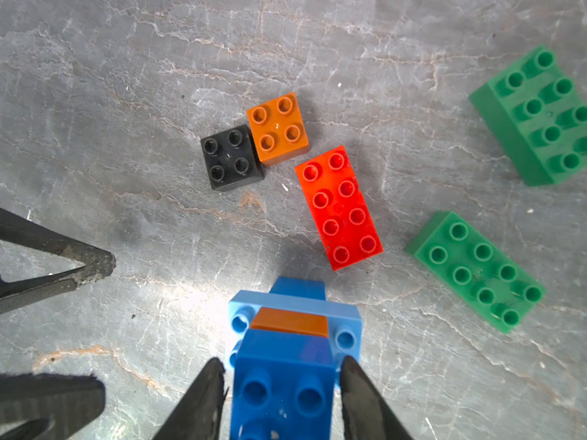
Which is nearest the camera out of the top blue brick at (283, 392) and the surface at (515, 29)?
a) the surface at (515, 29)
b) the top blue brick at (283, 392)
b) the top blue brick at (283, 392)
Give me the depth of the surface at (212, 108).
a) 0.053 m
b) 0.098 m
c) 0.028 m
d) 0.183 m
d) 0.183 m
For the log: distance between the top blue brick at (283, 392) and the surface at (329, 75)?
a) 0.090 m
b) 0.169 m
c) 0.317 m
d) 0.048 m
b) 0.169 m
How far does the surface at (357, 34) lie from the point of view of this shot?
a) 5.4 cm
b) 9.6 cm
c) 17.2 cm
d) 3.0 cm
c) 17.2 cm
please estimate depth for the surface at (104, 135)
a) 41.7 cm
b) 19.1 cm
b) 19.1 cm
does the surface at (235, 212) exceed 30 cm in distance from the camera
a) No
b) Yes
a) No
